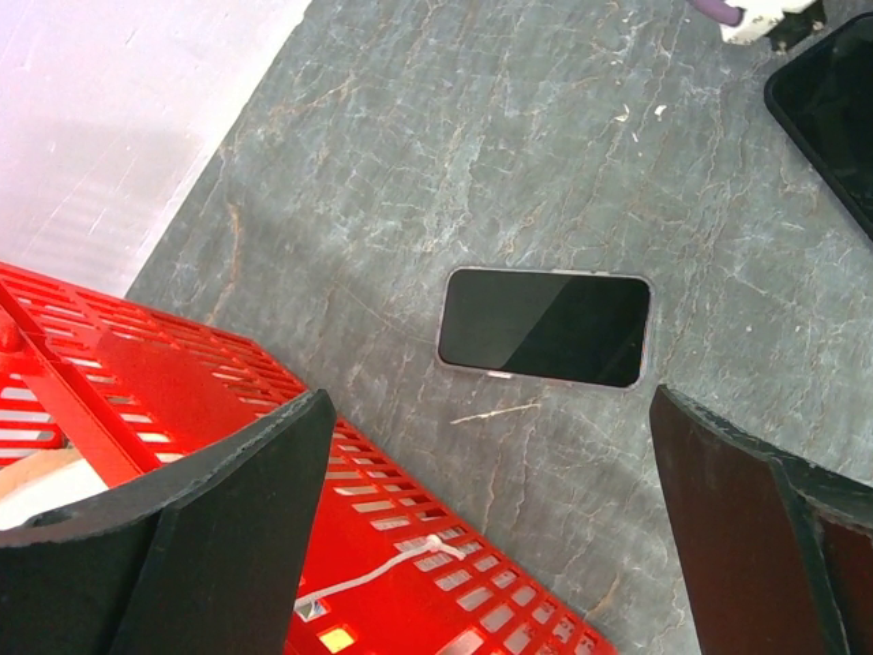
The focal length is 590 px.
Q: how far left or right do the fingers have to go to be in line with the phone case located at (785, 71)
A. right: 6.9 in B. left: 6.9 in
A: A
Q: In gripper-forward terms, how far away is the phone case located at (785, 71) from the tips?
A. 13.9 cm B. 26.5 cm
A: B
